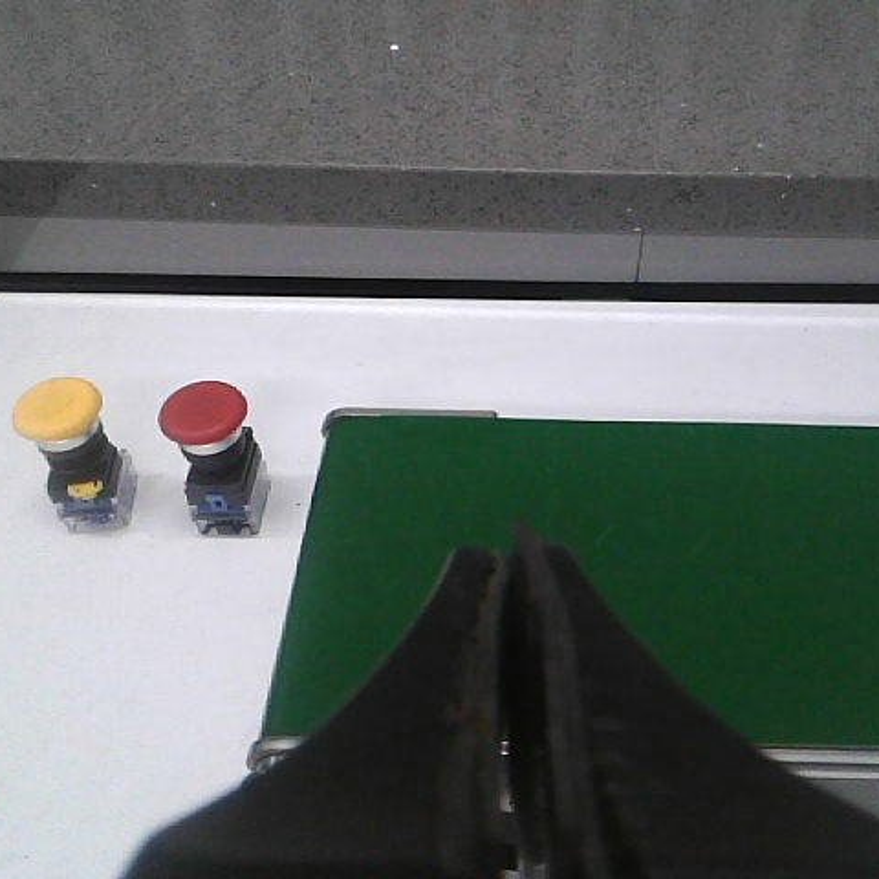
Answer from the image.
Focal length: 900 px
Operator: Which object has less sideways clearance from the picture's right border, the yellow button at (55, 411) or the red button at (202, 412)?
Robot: the red button
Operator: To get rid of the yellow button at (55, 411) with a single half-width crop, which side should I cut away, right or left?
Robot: left
